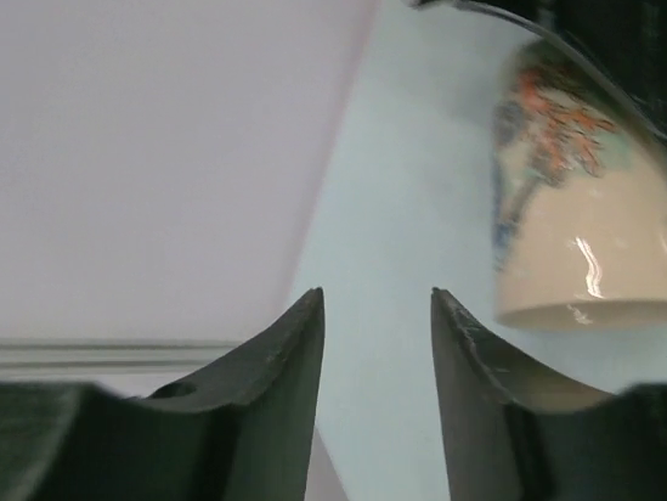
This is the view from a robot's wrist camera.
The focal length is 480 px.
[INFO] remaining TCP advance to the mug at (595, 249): 41 mm
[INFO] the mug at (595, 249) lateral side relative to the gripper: right
